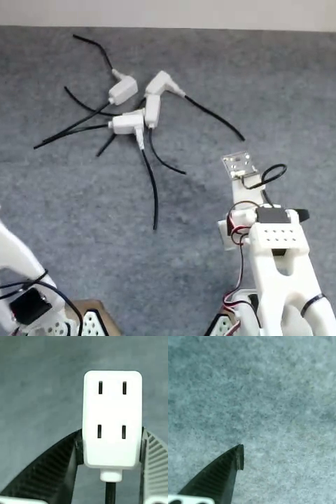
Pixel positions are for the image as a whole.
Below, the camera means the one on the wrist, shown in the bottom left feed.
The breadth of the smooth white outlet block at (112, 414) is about 31 mm.
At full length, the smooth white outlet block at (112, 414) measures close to 52 mm.
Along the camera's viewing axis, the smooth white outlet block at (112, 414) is 117 mm out.
